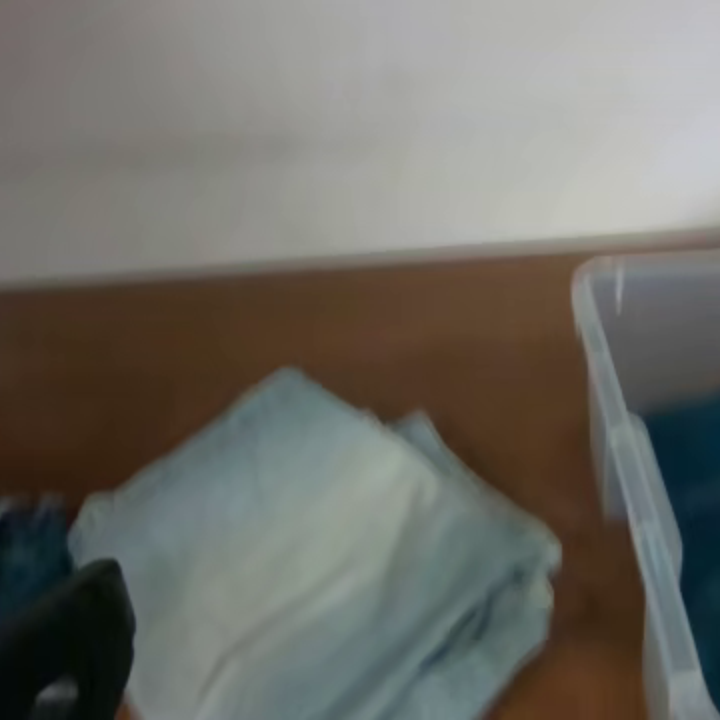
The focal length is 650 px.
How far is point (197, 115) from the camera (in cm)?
57.2
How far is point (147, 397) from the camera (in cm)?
53.0
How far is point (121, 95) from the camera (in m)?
0.560
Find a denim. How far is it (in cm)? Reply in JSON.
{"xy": [337, 569], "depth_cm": 36.6}
